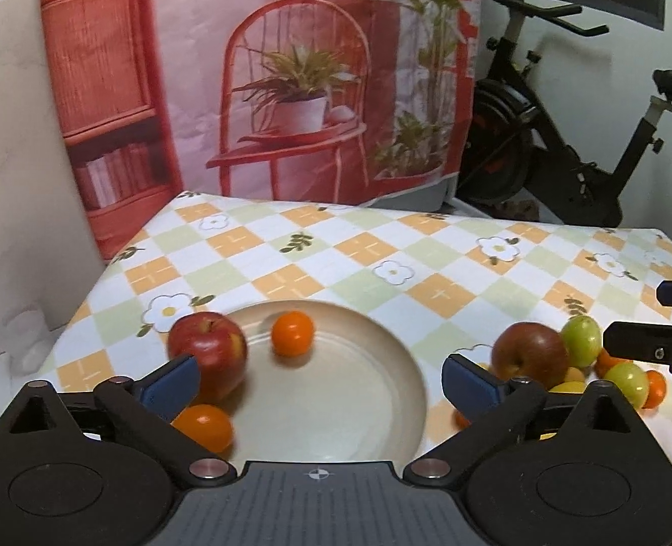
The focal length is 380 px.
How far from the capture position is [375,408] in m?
0.27

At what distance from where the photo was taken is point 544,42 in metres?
1.16

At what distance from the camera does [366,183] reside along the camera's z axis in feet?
3.61

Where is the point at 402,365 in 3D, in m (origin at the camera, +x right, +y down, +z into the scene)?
(0.052, 0.072, 0.285)

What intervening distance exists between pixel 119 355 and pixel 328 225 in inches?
11.83

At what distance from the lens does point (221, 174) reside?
31.56 inches

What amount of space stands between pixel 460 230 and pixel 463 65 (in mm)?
926

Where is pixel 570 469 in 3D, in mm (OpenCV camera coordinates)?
(44, 37, 53)

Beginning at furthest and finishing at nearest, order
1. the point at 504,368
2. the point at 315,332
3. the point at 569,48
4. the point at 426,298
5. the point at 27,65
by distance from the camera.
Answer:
the point at 569,48 > the point at 27,65 > the point at 426,298 > the point at 315,332 > the point at 504,368

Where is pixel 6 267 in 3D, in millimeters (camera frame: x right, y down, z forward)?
(-930, -13, 763)

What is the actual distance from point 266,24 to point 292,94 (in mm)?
185

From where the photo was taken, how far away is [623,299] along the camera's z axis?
1.220 ft

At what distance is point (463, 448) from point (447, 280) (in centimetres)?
34.9

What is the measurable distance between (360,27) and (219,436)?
941mm

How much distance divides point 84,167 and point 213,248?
1.288ft

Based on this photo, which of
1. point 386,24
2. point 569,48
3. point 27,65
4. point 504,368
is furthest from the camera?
point 569,48

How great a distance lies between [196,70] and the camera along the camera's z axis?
2.066 ft

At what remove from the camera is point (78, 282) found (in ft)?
3.07

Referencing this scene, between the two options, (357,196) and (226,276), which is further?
(357,196)

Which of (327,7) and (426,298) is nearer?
(426,298)

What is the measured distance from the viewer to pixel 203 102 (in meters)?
0.68

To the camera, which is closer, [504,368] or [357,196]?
[504,368]

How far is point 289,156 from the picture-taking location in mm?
885
